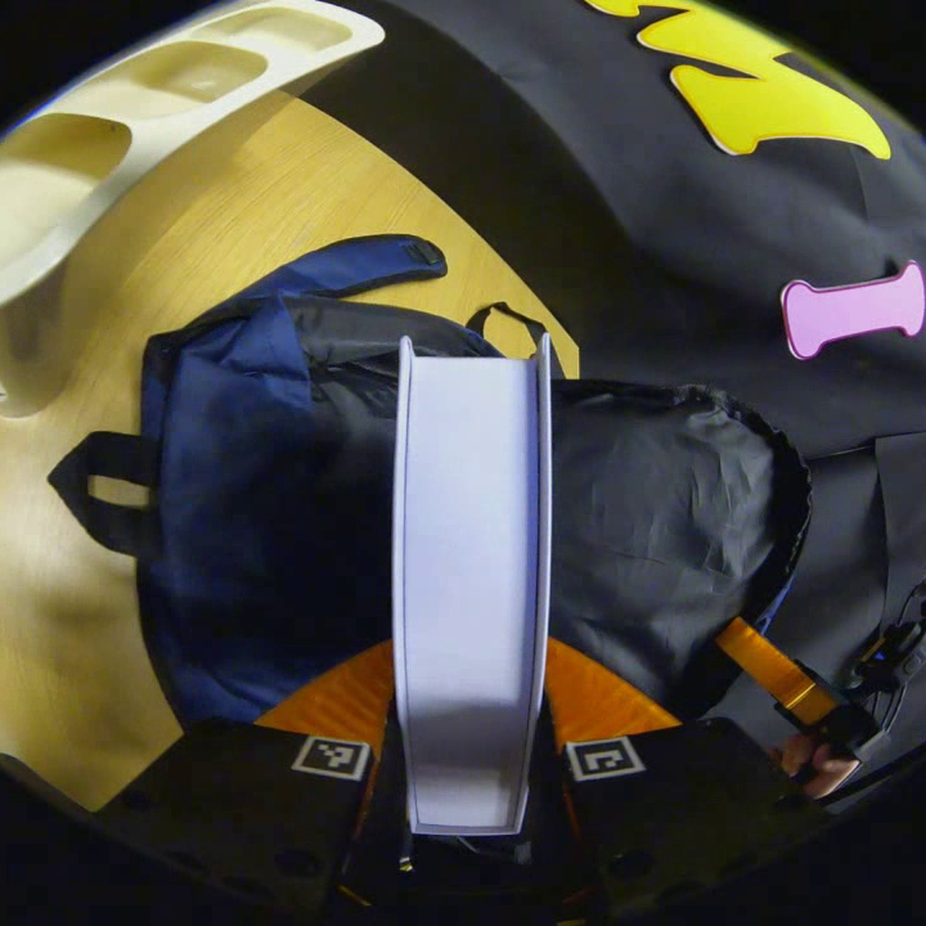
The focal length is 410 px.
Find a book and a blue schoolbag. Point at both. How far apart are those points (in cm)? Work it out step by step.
Book: at (468, 542), depth ≈ 9.5 cm
Blue schoolbag: at (237, 490), depth ≈ 18.7 cm
Gap in the image plane ≈ 12.4 cm
Depth gap = 18.7 - 9.5 = 9.2 cm
Distance = √(gap in the image plane² + depth gap²) = √(12.4² + 9.2²) = 15.4 cm
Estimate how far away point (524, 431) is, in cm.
9.7
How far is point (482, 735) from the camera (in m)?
0.090
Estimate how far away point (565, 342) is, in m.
0.649
